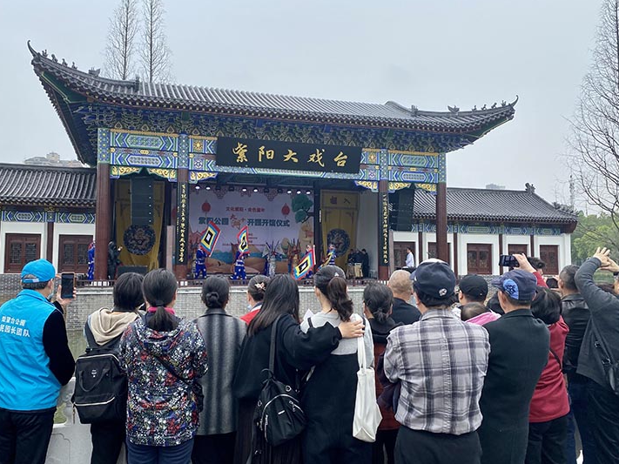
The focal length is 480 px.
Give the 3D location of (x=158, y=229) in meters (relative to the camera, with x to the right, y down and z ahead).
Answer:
(-4.72, -0.08, 14.82)

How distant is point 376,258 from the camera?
50.7 ft

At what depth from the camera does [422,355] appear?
2.10 metres

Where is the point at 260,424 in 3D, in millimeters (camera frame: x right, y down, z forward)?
(-239, 942, 2339)

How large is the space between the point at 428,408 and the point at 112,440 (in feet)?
5.58

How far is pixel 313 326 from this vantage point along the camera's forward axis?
7.91 ft

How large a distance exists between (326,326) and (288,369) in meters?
0.37

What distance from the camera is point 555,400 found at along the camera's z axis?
109 inches

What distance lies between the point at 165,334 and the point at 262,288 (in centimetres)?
83

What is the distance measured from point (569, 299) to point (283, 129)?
10.6 m

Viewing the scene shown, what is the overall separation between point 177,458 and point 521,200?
2105cm

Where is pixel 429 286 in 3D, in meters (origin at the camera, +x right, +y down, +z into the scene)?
(0.55, 0.25, 2.19)

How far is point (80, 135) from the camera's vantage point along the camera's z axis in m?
13.5

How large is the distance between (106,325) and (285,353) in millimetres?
1007

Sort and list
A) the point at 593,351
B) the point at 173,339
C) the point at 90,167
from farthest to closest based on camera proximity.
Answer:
the point at 90,167, the point at 593,351, the point at 173,339

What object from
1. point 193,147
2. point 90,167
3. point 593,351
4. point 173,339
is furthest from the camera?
point 90,167

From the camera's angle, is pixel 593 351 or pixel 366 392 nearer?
pixel 366 392

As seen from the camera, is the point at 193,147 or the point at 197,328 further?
the point at 193,147

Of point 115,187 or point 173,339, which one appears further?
point 115,187

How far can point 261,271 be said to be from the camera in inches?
624

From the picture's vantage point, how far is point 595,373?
301 cm

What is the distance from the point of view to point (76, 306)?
10.9 metres

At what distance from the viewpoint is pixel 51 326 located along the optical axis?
2.53 metres
